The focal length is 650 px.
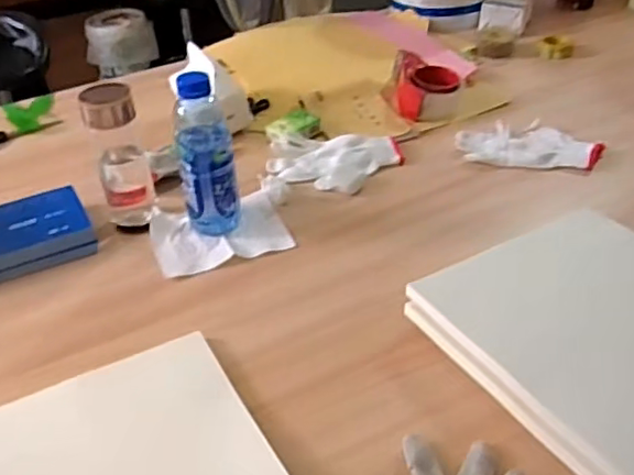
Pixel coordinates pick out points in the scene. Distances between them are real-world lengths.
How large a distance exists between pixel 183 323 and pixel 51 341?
0.503ft

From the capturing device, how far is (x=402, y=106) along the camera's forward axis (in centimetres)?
108.6

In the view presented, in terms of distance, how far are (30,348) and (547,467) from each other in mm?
547

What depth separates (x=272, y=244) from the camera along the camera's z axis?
2.667 ft

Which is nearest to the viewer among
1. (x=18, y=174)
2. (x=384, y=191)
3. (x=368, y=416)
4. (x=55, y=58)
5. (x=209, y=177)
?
(x=368, y=416)

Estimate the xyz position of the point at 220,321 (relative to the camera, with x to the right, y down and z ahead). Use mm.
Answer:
(-107, 93, 706)

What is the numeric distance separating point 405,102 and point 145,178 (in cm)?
46.6

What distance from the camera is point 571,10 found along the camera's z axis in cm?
149.9

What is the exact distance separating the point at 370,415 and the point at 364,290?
168 mm

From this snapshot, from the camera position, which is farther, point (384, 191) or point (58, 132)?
point (58, 132)

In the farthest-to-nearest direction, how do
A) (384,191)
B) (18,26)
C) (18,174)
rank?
(18,26)
(18,174)
(384,191)

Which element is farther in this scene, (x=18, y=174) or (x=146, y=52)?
(x=146, y=52)

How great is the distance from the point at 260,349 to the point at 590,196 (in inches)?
21.54

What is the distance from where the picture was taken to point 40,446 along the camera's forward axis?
21.94 inches

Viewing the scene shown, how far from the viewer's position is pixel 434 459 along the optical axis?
21.82 inches

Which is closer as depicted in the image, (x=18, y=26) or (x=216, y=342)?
(x=216, y=342)

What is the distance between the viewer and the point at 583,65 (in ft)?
4.147

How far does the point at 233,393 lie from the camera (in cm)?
61.2

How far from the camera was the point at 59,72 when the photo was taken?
98.27 inches

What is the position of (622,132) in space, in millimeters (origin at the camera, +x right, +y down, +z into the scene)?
(473, -162, 1043)

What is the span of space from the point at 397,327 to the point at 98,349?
1.081 feet

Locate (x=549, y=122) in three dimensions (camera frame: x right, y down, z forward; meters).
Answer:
(0.369, -0.182, 1.064)

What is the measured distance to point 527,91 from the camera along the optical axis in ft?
3.761
